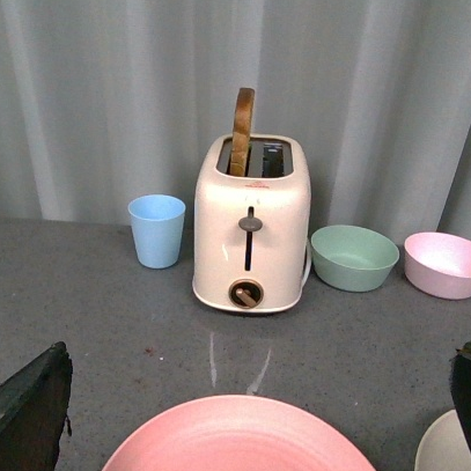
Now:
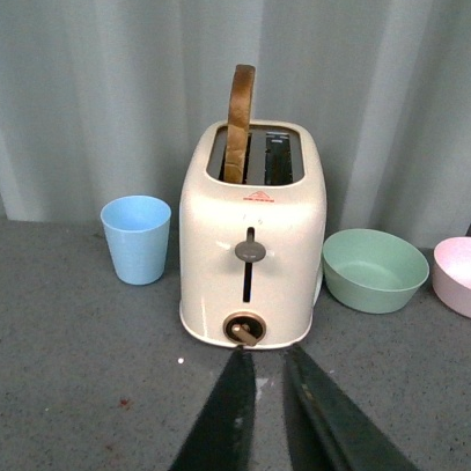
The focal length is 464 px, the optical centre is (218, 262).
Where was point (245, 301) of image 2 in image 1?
[247, 269]
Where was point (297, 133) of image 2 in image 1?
[289, 143]
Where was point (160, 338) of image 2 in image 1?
[176, 307]
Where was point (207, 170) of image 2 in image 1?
[216, 167]
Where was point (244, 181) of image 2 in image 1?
[246, 175]
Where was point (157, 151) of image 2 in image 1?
[174, 160]
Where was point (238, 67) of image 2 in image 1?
[241, 90]
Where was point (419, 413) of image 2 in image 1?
[387, 362]
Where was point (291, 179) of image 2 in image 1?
[283, 175]
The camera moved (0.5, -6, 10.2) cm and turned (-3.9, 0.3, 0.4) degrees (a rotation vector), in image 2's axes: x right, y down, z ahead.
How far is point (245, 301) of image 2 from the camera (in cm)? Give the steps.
Match in image 1: (247, 269)
Lens distortion: small
Corrected for the turn = (247, 269) rotated by (3.9, -0.3, -0.4) degrees = (245, 237)
Parallax in y = 237 - 301 = -64 px
Pixels from centre = 237 - 262 = -25 px
Depth = (focal length * move down - pixels from centre * move ahead) / parallax = (464 * (-6) - (-25) * 10.2) / (-64) = (-2784 - (-255)) / (-64) = -2529 / (-64) = 39.5 cm
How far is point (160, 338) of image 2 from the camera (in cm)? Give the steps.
Match in image 1: (176, 307)
Lens distortion: small
Corrected for the turn = (176, 307) rotated by (3.9, -0.3, -0.4) degrees = (174, 276)
Parallax in y = 276 - 338 = -62 px
Pixels from centre = 276 - 262 = 14 px
Depth = (focal length * move down - pixels from centre * move ahead) / parallax = (464 * (-6) - 14 * 10.2) / (-62) = (-2784 - 142.8) / (-62) = -2926.8 / (-62) = 47.2 cm
